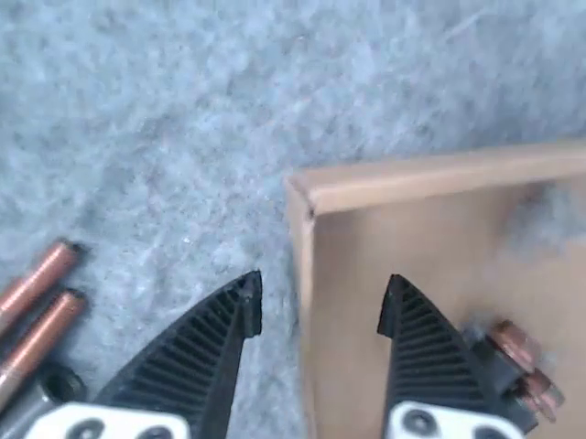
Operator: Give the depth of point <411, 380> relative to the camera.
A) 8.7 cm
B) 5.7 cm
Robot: A
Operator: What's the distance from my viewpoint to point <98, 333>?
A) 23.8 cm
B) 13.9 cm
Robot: B
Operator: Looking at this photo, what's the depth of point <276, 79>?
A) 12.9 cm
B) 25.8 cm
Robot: A
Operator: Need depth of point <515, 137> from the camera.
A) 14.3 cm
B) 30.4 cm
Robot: A
